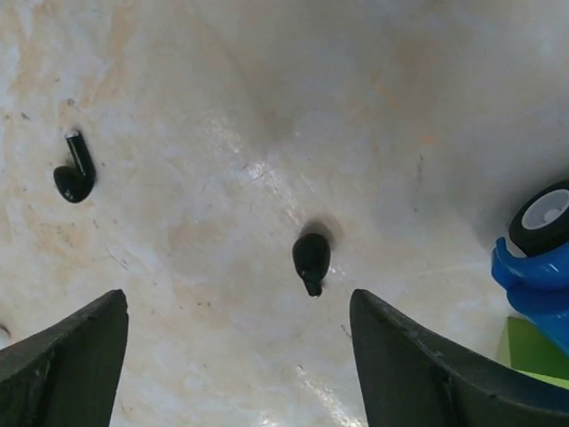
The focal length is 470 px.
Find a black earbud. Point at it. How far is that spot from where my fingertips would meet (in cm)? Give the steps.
Where the fingertips would meet: at (238, 296), depth ≈ 14.9 cm
Black earbud: at (74, 177), depth ≈ 20.4 cm
Forward = object depth − fingertip depth = 20.4 − 14.9 = 5.5 cm
Right of the fingertips ≈ -7.3 cm
Down from the fingertips ≈ -4.4 cm
Distance = √(forward² + right² + down²) = √(5.5² + (-7.3)² + (-4.4)²) = 10.1 cm
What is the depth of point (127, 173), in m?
0.201
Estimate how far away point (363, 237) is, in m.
0.174
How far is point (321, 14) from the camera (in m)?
0.136
